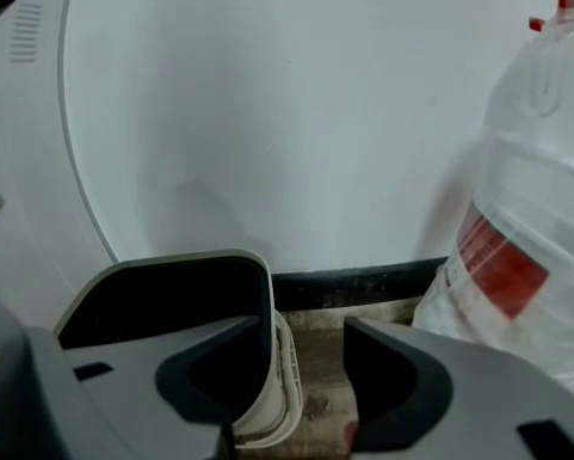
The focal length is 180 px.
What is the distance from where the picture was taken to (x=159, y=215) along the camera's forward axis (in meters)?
0.253

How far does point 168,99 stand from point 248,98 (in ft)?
0.345

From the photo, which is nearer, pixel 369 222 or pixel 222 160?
pixel 222 160

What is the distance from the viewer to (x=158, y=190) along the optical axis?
23.3cm

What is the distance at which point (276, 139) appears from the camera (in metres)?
0.197

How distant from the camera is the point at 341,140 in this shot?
0.194 m

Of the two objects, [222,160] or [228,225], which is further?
[228,225]

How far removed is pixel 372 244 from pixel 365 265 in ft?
0.151

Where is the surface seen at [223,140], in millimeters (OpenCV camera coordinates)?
(-77, -108, 199)

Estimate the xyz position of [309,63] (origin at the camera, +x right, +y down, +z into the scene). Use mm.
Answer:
(23, -180, 152)

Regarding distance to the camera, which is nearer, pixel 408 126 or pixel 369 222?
pixel 408 126

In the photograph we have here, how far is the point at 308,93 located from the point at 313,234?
7.24 inches

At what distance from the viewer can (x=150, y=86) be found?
0.162m

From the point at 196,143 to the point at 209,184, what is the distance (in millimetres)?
55

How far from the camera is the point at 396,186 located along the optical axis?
0.217 m

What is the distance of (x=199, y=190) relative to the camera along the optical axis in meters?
0.231

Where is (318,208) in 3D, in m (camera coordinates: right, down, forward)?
(0.042, -0.029, 0.240)

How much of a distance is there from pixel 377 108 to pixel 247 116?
5.97 inches

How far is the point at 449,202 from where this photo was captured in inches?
8.86

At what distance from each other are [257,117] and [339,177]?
0.402 feet

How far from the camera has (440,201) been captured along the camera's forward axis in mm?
225
